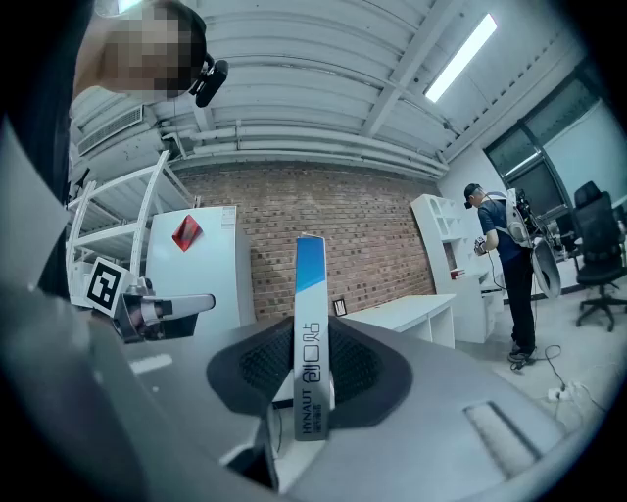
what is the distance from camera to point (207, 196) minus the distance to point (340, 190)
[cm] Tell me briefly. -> About -40.7 centimetres.
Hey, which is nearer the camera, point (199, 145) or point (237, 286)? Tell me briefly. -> Going with point (237, 286).
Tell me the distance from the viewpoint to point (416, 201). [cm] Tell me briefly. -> Approximately 179.7 centimetres.
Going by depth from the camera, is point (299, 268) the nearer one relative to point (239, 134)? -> Yep
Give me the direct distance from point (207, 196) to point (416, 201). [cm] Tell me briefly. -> roughly 262.3 centimetres
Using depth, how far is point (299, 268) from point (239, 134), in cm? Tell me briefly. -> Roughly 169.9 centimetres in a straight line.
